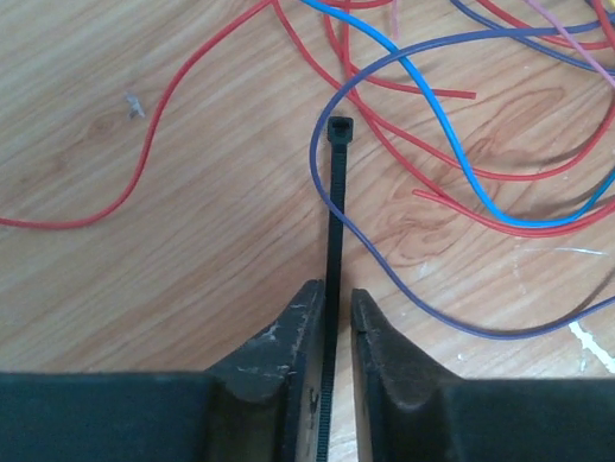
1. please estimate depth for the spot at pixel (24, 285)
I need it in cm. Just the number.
15.1
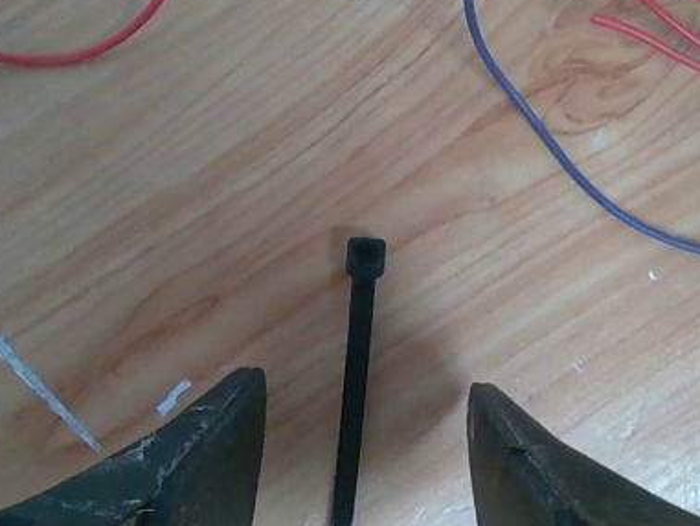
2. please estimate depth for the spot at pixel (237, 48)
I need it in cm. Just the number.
15.1
